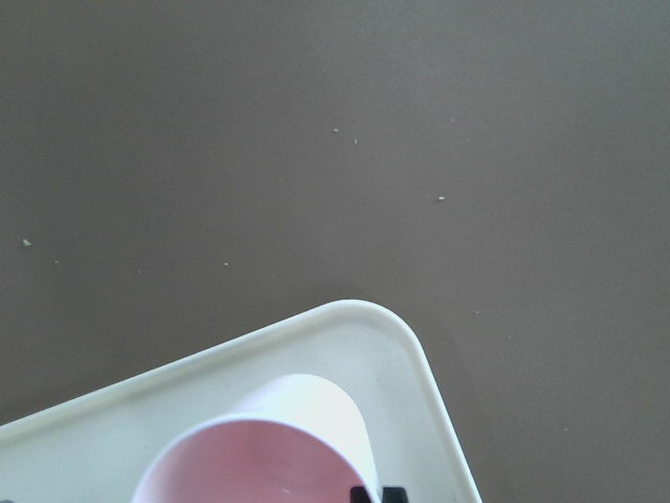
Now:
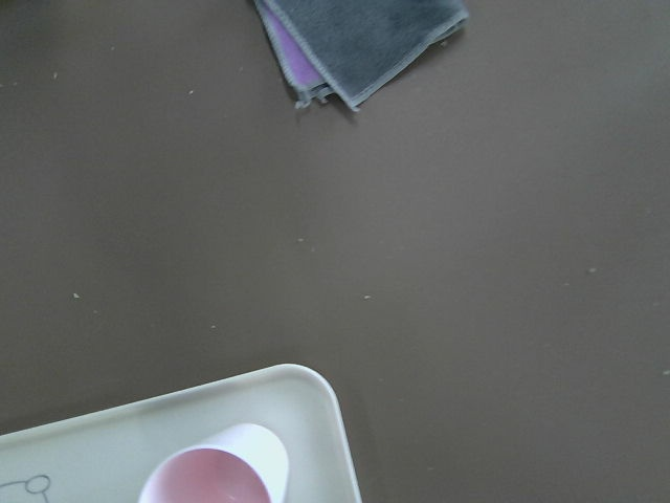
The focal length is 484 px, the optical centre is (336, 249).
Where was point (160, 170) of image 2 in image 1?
[130, 62]
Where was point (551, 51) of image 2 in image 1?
out of view
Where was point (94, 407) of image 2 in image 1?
[69, 398]
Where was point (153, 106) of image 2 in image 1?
out of view
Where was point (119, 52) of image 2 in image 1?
out of view
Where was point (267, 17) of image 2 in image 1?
out of view
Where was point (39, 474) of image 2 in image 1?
out of view
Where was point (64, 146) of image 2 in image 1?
out of view
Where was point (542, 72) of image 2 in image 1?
out of view
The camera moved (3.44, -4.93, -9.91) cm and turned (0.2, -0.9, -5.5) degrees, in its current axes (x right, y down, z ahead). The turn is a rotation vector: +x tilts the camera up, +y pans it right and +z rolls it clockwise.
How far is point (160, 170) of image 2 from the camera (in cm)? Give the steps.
Match in image 1: (130, 62)
Lens distortion: small
With the camera's turn undone = (130, 62) rotated by (-0.2, 0.9, 5.5) degrees = (158, 47)
Shift in y = 47 - 170 = -123 px
Pixels from centre = 47 - 249 = -202 px
Depth = (focal length * move down - pixels from centre * move ahead) / shift = (484 * (-4.93) - (-202) * (-9.91)) / (-123) = (-2386.12 - 2001.82) / (-123) = -4387.94 / (-123) = 35.7 cm
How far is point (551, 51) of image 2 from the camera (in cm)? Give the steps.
Match in image 1: out of view, so can't triangulate
Estimated depth ≈ 33.8 cm
